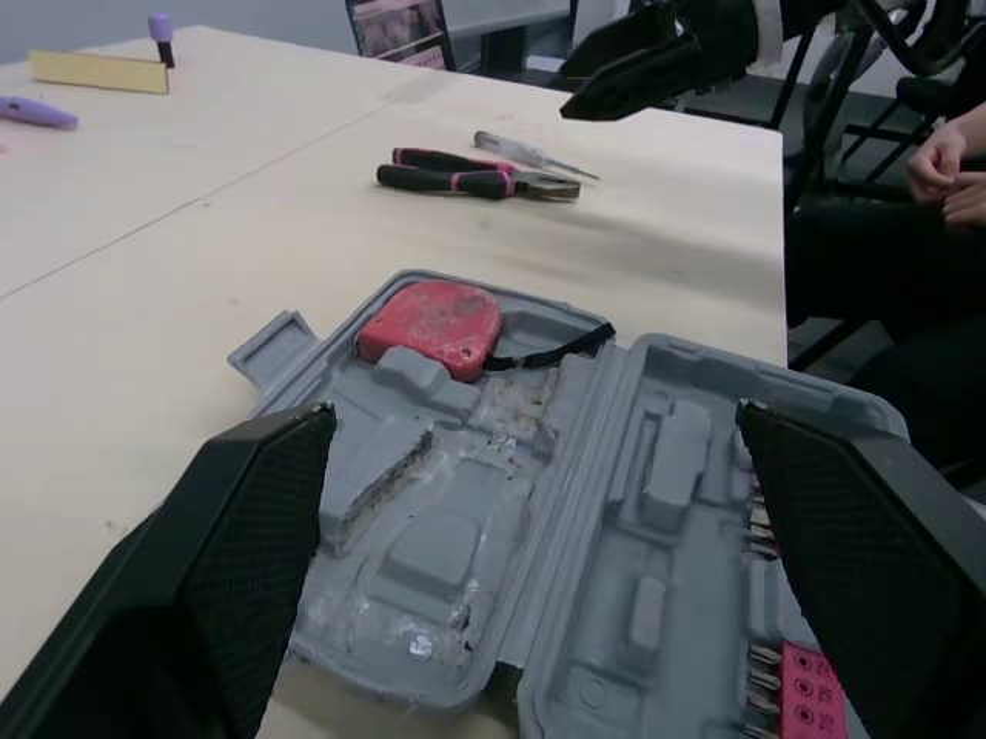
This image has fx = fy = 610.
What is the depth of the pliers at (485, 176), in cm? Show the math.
True size: about 15.1 cm
Opposite edges: (380, 166), (579, 186)
Size in pixels = sqrt((579 - 380)^2 + (186 - 166)^2) = 200 px
Depth = focal length * true size / size in pixels = 610 * 15.1 / 200 = 46.1 cm
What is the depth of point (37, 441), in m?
0.24
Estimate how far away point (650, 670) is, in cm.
17.9
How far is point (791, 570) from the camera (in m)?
0.09
